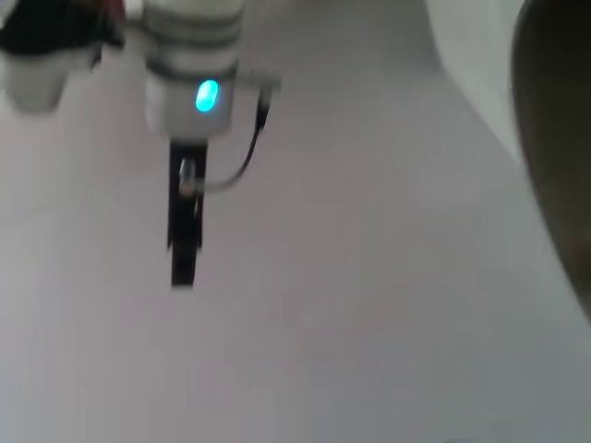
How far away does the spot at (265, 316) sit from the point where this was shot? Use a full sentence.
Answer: The image puts the spot at (265, 316) at a depth of 61.2 centimetres.
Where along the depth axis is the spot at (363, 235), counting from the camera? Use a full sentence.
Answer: Relative to the camera, the spot at (363, 235) sits at a depth of 64.1 centimetres.
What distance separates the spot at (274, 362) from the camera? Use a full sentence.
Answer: Relative to the camera, the spot at (274, 362) sits at a depth of 58.5 centimetres.
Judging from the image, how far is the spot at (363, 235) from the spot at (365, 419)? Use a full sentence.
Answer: Measured point to point, the spot at (363, 235) and the spot at (365, 419) are 20.4 centimetres apart.
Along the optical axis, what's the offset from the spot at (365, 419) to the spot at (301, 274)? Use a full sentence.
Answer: Along the viewing axis, the spot at (301, 274) lies beyond the spot at (365, 419) by 9.9 centimetres.
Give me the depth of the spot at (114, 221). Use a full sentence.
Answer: The spot at (114, 221) is at a depth of 70.2 centimetres.
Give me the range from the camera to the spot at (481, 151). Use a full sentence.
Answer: The range from the camera to the spot at (481, 151) is 67.4 centimetres.
